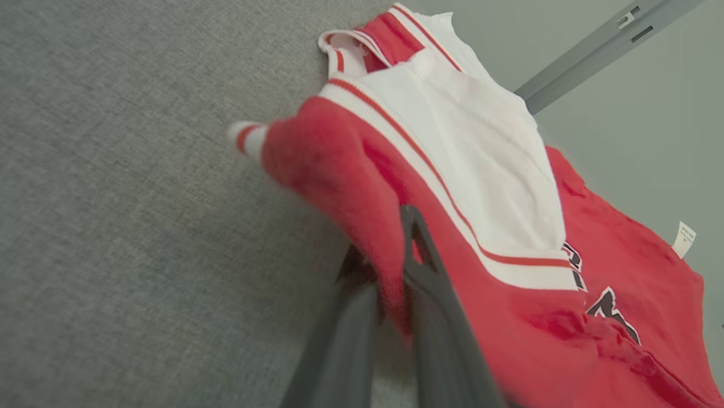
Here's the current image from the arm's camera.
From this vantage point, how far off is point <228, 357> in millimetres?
about 108 mm
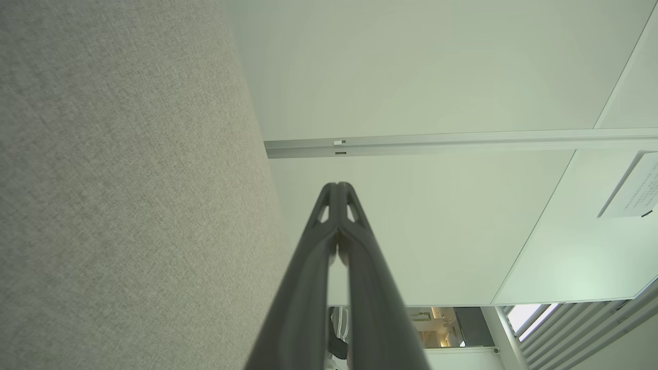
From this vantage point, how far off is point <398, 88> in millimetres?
about 666 mm
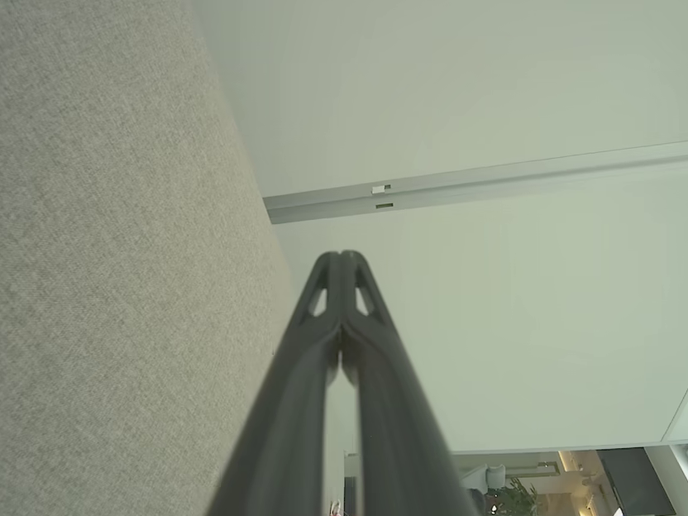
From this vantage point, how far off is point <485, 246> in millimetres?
about 862 mm
